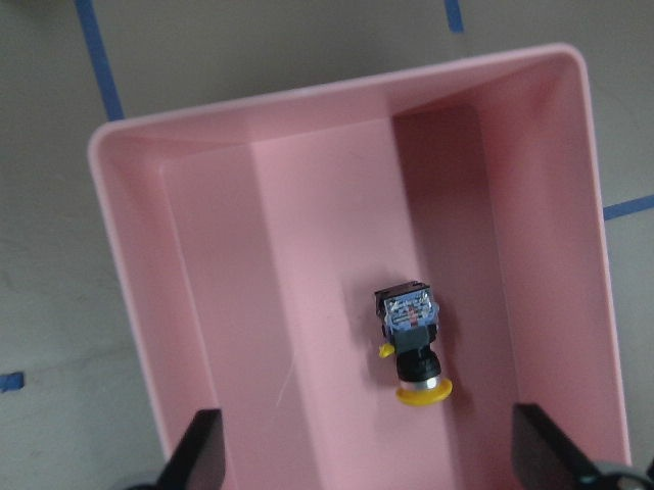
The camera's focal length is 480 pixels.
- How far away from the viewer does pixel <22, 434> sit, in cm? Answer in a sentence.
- The camera sees pixel <22, 434> at a depth of 31.6 cm.
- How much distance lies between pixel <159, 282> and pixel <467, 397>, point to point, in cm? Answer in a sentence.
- The estimated distance from pixel <467, 397> to pixel <159, 282> is 23.7 cm.
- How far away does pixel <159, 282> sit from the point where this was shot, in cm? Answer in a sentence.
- From the lens, pixel <159, 282> is about 26.5 cm away.
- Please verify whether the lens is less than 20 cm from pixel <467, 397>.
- No
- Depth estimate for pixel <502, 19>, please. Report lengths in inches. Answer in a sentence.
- In this image, the depth of pixel <502, 19> is roughly 13.2 in.
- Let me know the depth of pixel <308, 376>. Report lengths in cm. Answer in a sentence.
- Pixel <308, 376> has a depth from the camera of 33.4 cm.
